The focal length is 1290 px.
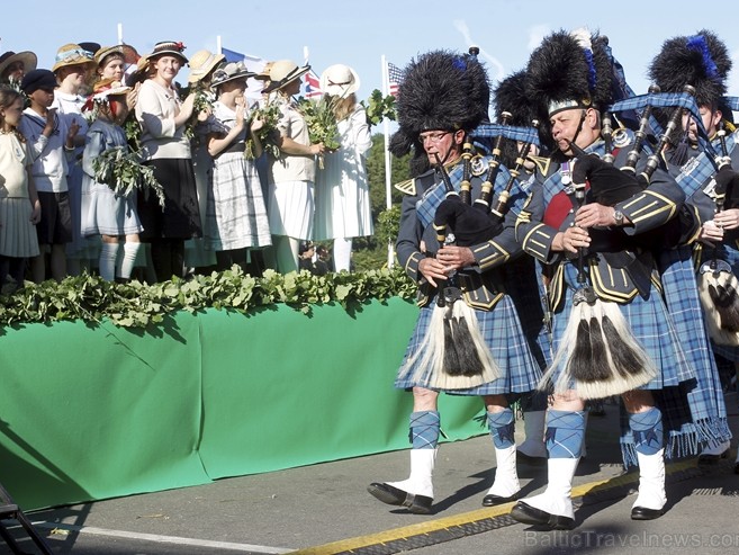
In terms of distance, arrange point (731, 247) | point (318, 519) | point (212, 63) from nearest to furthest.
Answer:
point (318, 519) → point (731, 247) → point (212, 63)

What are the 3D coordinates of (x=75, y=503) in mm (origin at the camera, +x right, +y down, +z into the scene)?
(-1367, 1053, 5979)

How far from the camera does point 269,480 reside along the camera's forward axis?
6.59 metres

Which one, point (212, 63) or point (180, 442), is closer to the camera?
point (180, 442)

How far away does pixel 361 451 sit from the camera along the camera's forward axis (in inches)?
288

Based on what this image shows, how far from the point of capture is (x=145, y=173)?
8.08m

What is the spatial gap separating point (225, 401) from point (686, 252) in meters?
2.46

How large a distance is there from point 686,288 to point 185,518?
2.43 m

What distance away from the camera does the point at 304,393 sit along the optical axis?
23.0 ft

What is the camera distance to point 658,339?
540 cm

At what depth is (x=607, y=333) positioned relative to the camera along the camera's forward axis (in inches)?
207

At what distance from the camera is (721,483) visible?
20.8 feet

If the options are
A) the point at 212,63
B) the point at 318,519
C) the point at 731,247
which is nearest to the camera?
the point at 318,519

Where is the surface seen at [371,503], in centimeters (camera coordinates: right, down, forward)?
(1, 105, 596)

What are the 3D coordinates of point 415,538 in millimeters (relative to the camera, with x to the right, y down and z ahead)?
(186, 1055, 5201)

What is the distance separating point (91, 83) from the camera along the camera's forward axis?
8.96 m

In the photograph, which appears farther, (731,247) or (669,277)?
(731,247)

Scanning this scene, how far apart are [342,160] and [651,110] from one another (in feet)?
13.6

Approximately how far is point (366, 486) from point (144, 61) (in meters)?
3.71

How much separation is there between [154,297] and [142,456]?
2.55ft

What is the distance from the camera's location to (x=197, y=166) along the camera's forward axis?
9.09 meters

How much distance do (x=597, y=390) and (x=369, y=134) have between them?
520 centimetres
